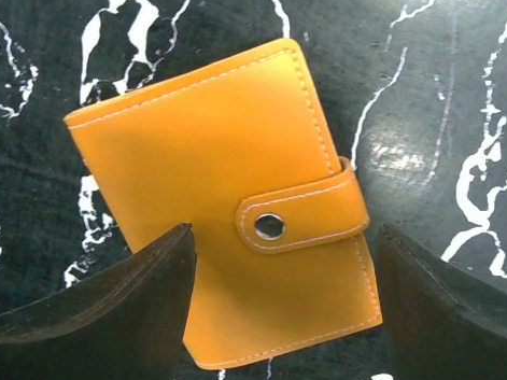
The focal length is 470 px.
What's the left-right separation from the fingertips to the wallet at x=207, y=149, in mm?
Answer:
left by 23
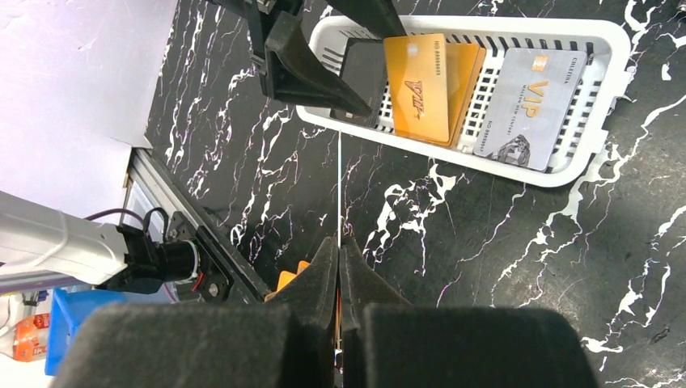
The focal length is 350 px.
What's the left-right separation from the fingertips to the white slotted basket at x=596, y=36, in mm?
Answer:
right by 161
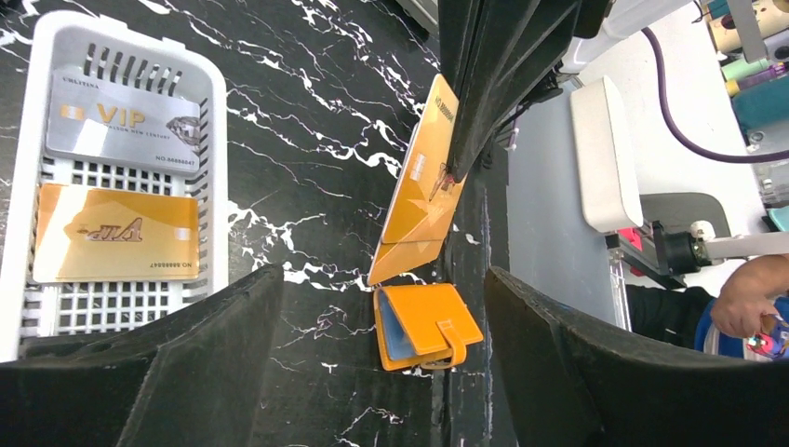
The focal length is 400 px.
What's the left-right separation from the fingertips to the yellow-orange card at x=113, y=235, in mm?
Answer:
left by 166
